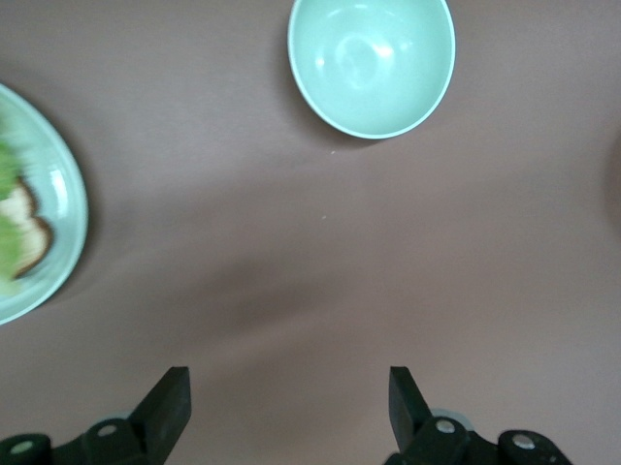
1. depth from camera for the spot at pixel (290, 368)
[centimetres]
38.2cm
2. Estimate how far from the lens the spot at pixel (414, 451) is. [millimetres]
93mm
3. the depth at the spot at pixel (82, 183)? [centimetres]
30.5cm
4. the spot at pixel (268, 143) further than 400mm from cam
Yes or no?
No
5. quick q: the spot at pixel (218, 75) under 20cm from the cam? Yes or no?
No
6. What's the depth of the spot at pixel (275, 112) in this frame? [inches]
13.0in
